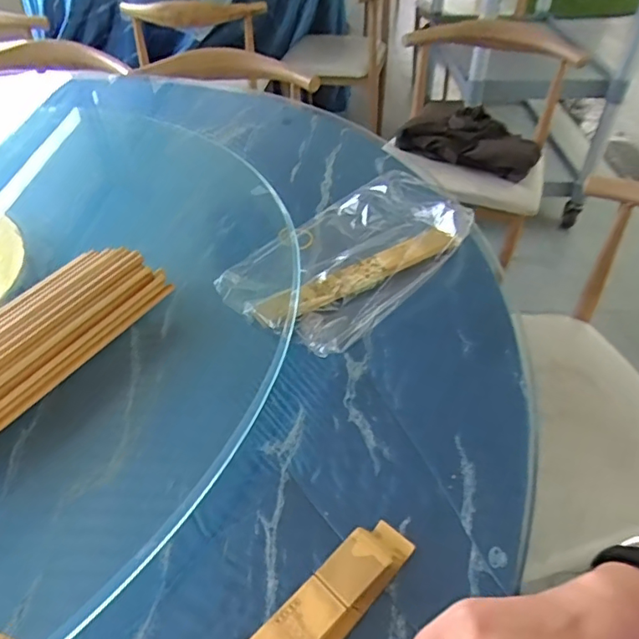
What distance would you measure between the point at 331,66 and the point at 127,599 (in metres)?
2.669

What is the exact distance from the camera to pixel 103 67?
1.361 m

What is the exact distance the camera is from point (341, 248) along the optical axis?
63.2 centimetres

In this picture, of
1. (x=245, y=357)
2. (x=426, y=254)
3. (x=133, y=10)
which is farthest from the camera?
(x=133, y=10)

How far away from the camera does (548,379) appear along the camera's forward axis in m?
0.903

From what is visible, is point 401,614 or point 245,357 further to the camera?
point 245,357

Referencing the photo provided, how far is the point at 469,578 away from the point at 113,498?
274 millimetres

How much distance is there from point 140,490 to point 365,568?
189 millimetres

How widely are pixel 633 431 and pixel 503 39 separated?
117.6cm

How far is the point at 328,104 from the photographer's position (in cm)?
259.5

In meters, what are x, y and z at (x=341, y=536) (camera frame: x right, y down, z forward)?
(0.016, 0.158, 0.393)

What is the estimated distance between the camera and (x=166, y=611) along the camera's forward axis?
35.9 cm

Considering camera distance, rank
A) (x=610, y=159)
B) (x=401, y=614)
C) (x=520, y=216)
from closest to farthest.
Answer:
(x=401, y=614), (x=520, y=216), (x=610, y=159)

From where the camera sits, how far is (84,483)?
43.4 cm

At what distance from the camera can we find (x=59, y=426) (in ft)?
1.523

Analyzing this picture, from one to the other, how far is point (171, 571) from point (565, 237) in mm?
1841

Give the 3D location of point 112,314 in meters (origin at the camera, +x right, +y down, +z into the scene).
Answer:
(-0.196, -0.005, 0.511)

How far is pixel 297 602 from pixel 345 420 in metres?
0.159

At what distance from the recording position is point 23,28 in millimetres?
1699

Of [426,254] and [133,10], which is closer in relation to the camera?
[426,254]

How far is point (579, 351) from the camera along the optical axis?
95.5 centimetres

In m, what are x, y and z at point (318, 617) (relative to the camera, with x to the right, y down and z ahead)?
(-0.001, 0.186, 0.336)

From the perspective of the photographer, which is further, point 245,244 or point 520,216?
point 520,216
